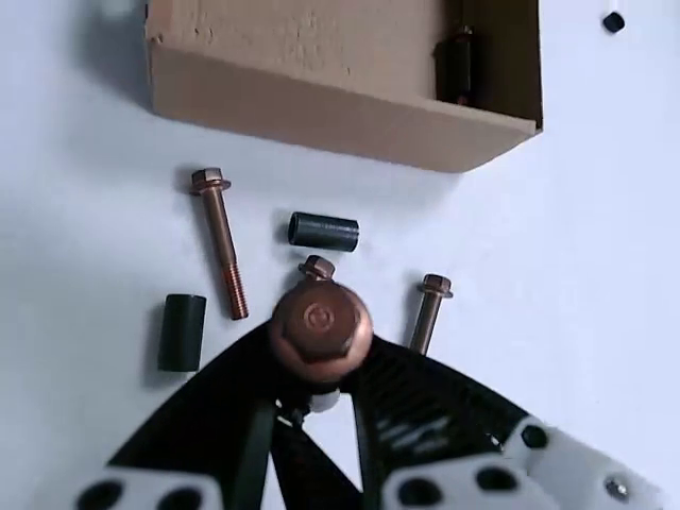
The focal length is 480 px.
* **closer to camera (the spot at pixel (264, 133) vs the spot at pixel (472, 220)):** spot at pixel (264, 133)
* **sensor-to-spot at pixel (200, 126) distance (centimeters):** 25
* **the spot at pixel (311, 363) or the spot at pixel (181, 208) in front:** spot at pixel (311, 363)
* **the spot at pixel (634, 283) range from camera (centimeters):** 33
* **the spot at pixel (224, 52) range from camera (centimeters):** 19
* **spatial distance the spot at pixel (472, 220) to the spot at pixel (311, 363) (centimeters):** 22
